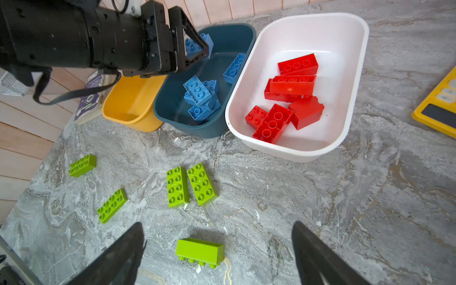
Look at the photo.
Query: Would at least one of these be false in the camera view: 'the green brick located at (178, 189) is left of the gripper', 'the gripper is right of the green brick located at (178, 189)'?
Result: no
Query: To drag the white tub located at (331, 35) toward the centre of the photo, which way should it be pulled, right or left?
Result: left
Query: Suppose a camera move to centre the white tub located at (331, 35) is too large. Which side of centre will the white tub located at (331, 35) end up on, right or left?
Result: left
